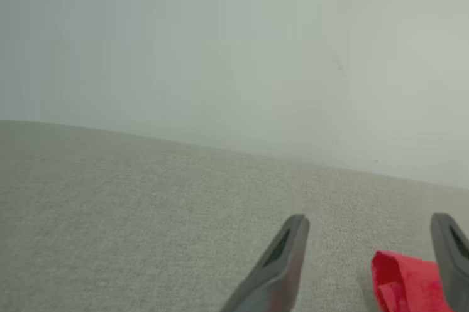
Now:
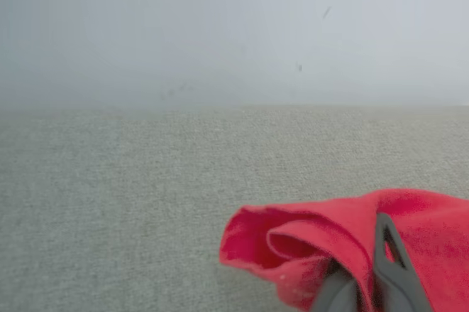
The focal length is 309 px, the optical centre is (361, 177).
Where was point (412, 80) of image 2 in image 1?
[458, 170]
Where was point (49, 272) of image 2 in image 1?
[243, 211]
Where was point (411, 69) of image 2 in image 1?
[458, 161]
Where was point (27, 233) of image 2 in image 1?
[229, 192]
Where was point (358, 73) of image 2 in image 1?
[415, 158]
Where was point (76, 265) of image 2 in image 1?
[257, 211]
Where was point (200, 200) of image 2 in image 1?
[321, 197]
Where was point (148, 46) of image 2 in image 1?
[270, 118]
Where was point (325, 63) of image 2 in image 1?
[390, 147]
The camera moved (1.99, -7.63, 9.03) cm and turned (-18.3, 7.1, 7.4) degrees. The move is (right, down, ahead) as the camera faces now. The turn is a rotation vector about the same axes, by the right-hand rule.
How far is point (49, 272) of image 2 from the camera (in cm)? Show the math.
Match in image 1: (243, 211)
Lens distortion: too large to triangulate
Depth by eye: about 13.0 cm
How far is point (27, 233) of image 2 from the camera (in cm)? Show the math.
Match in image 1: (229, 192)
Lens distortion: too large to triangulate
Depth by eye: about 14.0 cm
